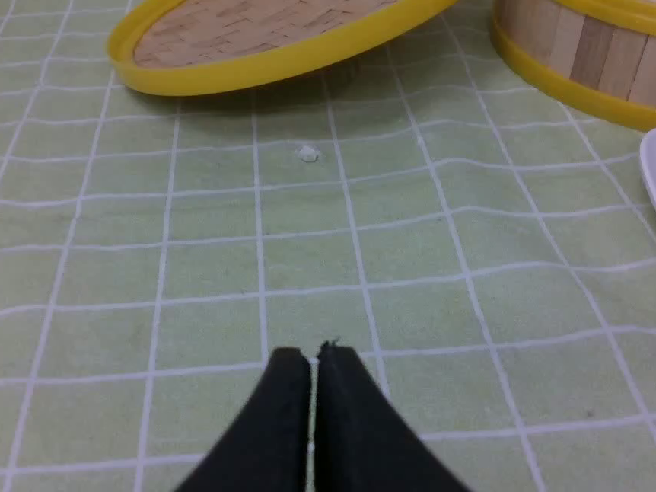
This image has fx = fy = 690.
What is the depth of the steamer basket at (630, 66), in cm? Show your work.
Physical span: about 6.9 cm
Edge pixels: (613, 121), (652, 2)
Span in the image = sqrt((652 - 613)^2 + (121 - 2)^2) = 125 px
Distance from the camera = focal length * physical span / span in the image = 690 * 6.9 / 125 = 38.1 cm
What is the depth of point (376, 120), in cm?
41.6
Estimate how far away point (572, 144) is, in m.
0.392
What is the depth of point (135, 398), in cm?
27.6
